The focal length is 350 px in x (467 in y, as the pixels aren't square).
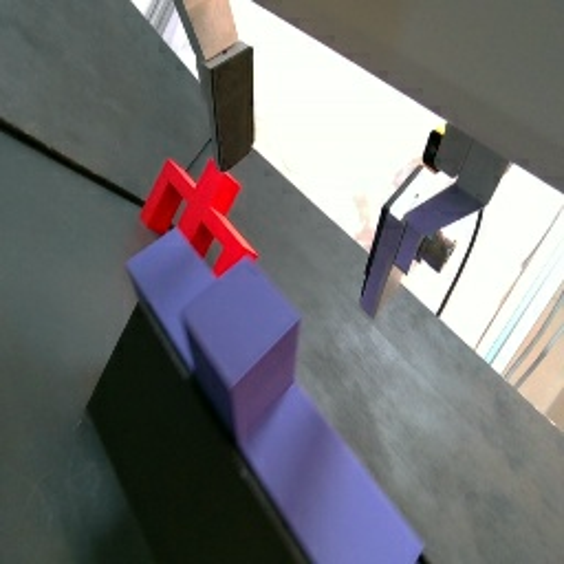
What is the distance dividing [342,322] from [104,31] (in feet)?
1.299

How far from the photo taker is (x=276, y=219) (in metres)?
0.508

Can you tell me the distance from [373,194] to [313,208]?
0.360 feet

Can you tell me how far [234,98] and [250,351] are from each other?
0.270ft

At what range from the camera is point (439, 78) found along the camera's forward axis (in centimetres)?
6.1

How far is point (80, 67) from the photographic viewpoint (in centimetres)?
39.0

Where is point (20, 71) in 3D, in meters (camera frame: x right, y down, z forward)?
(-0.249, -0.156, 0.335)

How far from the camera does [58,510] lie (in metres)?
0.124

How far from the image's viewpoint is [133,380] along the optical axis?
154mm

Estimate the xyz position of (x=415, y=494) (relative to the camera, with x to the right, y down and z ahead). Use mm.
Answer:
(130, 146, 317)

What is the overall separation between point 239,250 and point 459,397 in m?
0.267

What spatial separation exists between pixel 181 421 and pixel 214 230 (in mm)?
247

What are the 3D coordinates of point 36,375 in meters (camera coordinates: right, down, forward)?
(-0.111, 0.032, 0.158)

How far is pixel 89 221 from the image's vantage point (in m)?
0.319

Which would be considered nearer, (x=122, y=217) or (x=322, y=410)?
(x=322, y=410)

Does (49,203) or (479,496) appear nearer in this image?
(49,203)

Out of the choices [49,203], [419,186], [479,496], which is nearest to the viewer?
[419,186]

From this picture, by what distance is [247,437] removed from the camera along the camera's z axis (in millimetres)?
132

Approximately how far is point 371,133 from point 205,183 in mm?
319

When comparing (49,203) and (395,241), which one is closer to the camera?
(395,241)

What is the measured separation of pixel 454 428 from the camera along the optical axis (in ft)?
1.164

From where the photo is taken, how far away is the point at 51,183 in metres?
0.321

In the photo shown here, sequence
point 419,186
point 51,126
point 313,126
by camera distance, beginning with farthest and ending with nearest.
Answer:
point 313,126 → point 51,126 → point 419,186
